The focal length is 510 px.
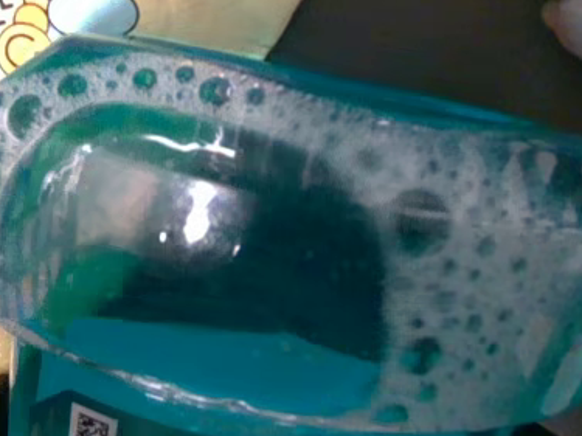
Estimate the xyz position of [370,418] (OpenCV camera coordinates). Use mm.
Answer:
(11, 29, 73)

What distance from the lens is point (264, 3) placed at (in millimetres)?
99

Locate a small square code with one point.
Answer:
(90,429)

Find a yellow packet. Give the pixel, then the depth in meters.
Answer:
[61, 17], 0.094 meters

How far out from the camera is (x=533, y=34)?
0.105 m

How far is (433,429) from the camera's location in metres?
0.075

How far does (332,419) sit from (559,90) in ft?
0.266

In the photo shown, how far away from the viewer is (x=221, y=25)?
100 mm

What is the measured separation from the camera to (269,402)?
0.071m

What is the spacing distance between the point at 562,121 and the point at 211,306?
0.273ft

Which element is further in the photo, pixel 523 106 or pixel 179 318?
pixel 523 106

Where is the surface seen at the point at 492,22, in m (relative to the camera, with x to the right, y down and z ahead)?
(0.039, -0.038, 0.104)

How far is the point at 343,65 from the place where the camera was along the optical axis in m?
0.105

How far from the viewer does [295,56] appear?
0.342ft

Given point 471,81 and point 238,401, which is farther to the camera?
point 471,81

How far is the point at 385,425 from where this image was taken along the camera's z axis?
0.074 m

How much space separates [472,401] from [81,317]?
0.198ft
